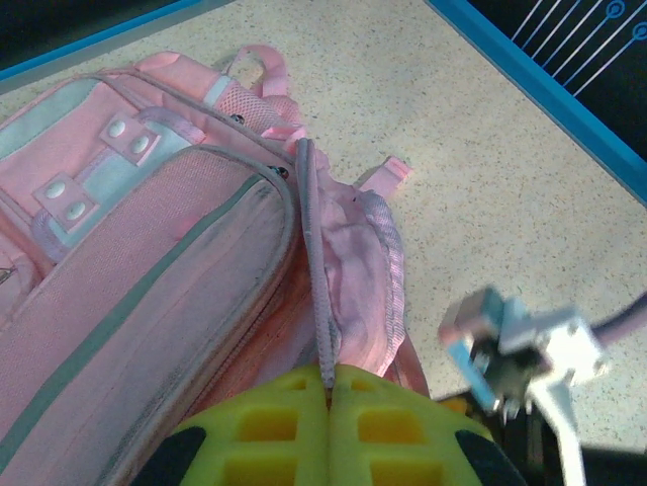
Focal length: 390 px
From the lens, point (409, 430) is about 3 in away.
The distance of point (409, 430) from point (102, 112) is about 13 in.
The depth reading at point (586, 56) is 18 in.
